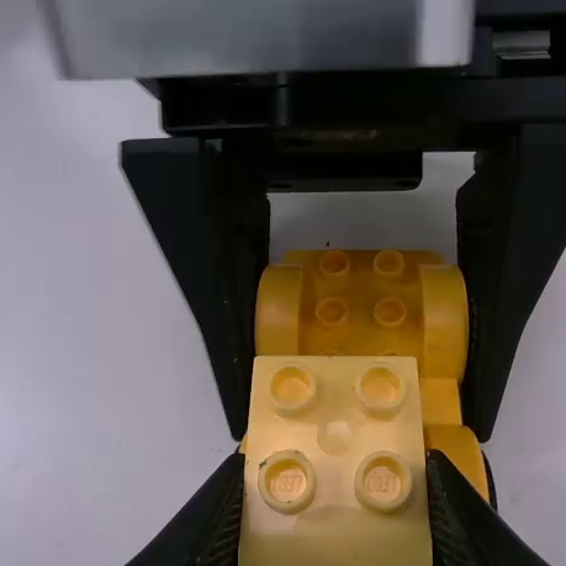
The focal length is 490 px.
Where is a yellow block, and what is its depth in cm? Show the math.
Location: (336, 496)
Opposite edges: (244, 474), (424, 474)
Size in the image = 424 - 244 = 180 px
Physical size ≈ 3.1 cm
Depth = focal length × physical size / size in the image = 490 × 3.1 / 180 = 8.4 cm
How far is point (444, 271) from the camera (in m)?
0.126
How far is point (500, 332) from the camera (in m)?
0.112
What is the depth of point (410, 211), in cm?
18.1
